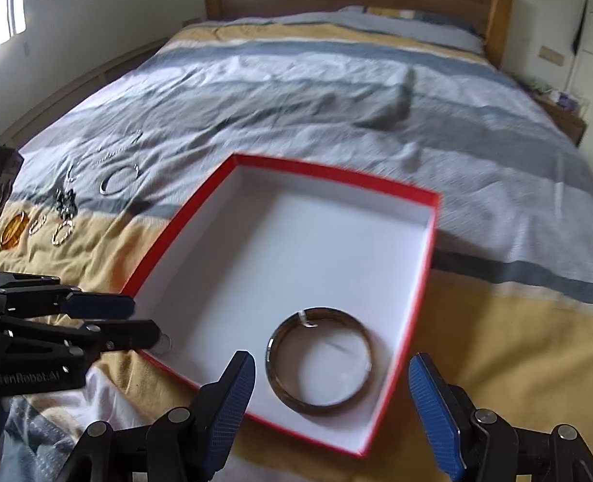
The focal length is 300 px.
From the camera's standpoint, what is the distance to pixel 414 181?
29.6cm

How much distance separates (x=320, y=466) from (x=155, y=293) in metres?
0.189

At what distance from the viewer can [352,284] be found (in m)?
0.225

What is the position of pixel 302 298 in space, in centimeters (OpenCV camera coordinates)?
(0.4, 4.3, 22.3)

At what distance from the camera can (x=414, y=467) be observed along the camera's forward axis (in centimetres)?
12.8

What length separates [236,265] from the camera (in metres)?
0.253

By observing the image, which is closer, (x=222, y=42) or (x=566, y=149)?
(x=566, y=149)

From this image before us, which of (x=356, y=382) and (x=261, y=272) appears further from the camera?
(x=261, y=272)

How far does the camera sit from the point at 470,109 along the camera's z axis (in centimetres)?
46.9

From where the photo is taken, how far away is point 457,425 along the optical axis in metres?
0.060

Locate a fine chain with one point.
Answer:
(120, 146)

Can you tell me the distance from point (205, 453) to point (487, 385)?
0.597ft

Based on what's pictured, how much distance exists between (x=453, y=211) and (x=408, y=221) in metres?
0.056

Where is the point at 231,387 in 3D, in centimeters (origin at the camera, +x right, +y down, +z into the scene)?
(-2.2, 4.6, 8.6)

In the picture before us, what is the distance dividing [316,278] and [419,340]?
0.093 metres

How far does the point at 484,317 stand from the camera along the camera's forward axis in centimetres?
18.4

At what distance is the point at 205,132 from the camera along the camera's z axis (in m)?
0.441

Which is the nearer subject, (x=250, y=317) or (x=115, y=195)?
(x=250, y=317)

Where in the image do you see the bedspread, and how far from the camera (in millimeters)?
(374,110), 433 millimeters
